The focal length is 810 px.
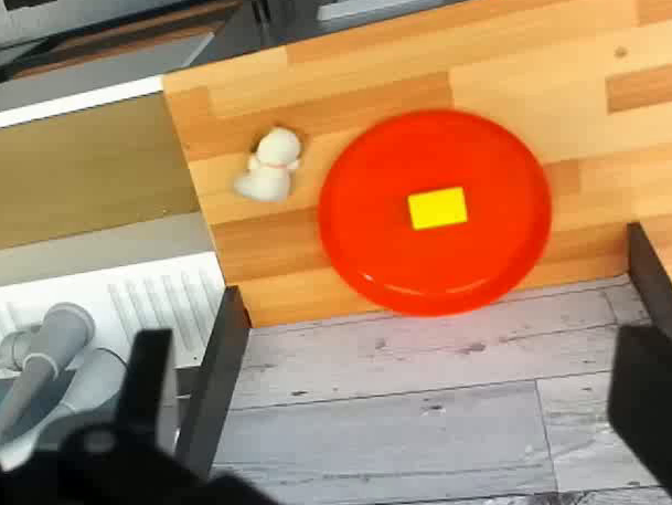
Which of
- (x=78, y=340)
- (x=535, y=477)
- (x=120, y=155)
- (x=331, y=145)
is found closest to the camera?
(x=535, y=477)

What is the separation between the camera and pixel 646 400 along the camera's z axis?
15.5 cm

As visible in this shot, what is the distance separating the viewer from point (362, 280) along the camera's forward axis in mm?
689

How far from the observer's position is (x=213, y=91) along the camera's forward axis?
2.115 ft

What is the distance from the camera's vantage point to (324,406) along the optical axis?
63.3cm

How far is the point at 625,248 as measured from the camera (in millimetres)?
677

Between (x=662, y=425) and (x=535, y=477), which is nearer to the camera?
(x=662, y=425)

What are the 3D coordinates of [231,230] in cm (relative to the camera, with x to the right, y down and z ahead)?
(-9.2, -1.9, 70.3)

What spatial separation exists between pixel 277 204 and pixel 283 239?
3.3 centimetres

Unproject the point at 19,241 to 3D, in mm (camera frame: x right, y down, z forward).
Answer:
(-340, -12, 842)

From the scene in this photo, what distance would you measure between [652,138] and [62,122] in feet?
1.727

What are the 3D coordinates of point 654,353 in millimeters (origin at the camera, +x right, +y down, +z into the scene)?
(57, 18, 152)

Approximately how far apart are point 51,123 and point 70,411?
0.333 m

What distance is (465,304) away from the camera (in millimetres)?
678

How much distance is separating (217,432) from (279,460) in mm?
55

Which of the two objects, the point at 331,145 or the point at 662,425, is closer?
the point at 662,425

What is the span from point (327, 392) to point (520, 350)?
153mm

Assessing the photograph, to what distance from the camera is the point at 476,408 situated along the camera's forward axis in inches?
23.55

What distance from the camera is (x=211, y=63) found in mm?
637

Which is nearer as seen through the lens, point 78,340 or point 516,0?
point 516,0

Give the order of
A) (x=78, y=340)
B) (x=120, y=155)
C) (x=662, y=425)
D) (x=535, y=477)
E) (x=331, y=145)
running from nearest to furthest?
(x=662, y=425), (x=535, y=477), (x=331, y=145), (x=78, y=340), (x=120, y=155)

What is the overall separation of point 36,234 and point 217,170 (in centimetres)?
27.6

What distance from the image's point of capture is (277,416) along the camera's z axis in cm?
63.4
